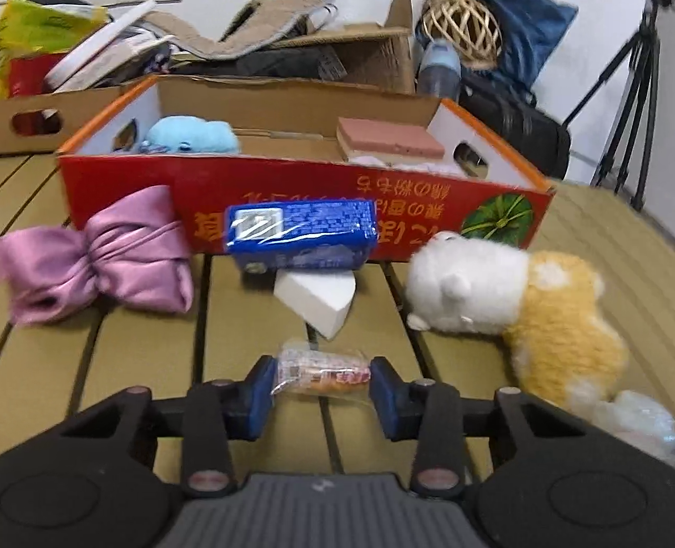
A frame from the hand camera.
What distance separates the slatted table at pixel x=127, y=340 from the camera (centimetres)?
18.0 centimetres

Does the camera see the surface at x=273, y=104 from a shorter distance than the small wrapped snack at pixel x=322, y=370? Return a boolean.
false

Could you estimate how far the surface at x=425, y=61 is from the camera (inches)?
22.5 inches

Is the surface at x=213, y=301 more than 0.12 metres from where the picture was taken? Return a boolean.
true

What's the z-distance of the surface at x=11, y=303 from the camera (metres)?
0.164 metres

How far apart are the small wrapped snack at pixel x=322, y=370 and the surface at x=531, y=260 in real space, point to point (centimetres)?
13.6 centimetres

